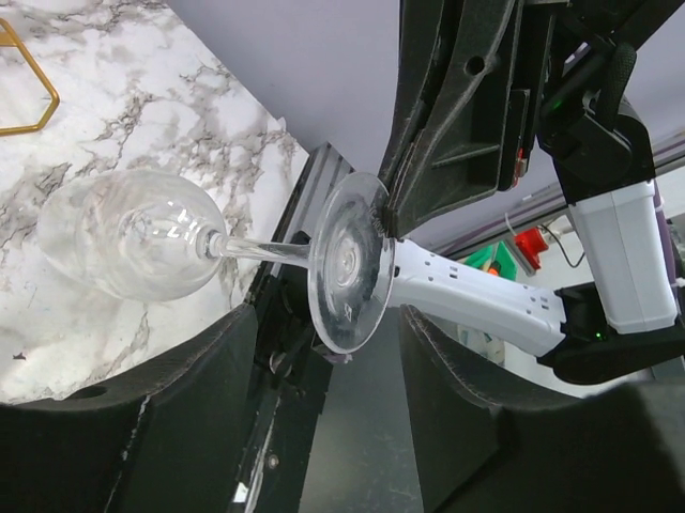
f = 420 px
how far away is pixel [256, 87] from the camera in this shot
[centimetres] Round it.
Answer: Depth: 64 cm.
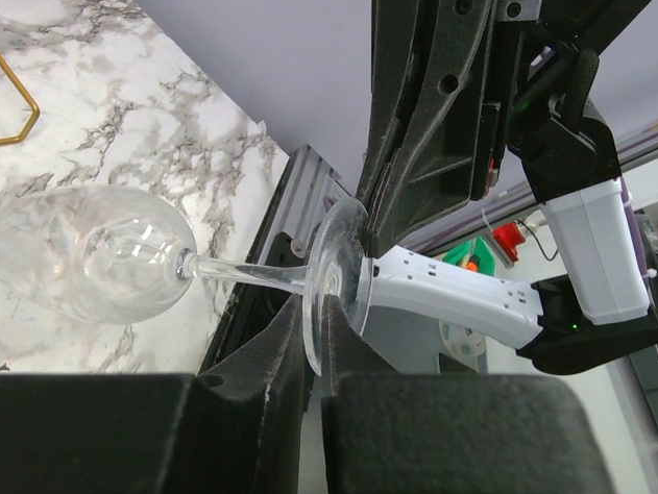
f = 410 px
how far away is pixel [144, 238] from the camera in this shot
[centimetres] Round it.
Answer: Depth: 18 cm.
